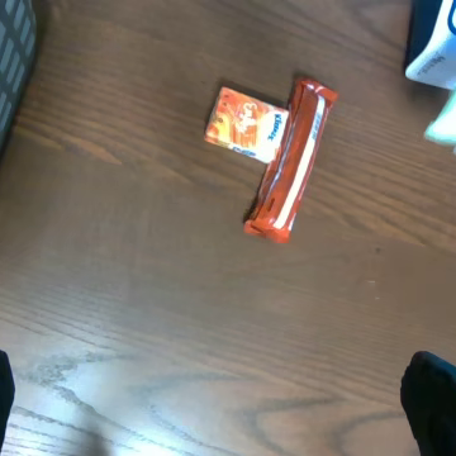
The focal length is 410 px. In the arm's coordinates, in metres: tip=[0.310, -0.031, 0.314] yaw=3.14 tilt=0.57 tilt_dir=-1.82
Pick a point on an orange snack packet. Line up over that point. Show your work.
Orange snack packet: pixel (269, 223)
Going straight down, the gripper lands at: (152, 292)
Error right in the picture ≈ 0.115 m
Error up in the picture ≈ 0.071 m
Picture right, in the arm's axes = (cos(yaw), sin(yaw)) = (cos(3.14), sin(3.14)) = (-1.000, 0.002)
Picture up, in the arm's axes = (-sin(yaw), cos(yaw)) = (-0.002, -1.000)
Move = error right · picture right + error up · picture up = 0.115 · (-1.000, 0.002) + 0.071 · (-0.002, -1.000) = (-0.115, -0.071) m
Target = tip + move = (0.310, -0.031) + (-0.115, -0.071) = (0.195, -0.102) m
Length of the move = √((-0.115)² + (-0.071)²) = 0.135 m
Lined up already (within 0.02 m)? 0.135 ≥ 0.02, so no
